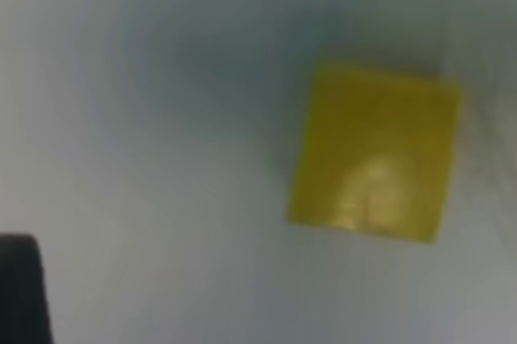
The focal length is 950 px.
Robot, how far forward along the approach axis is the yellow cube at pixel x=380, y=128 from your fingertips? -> about 11.7 cm
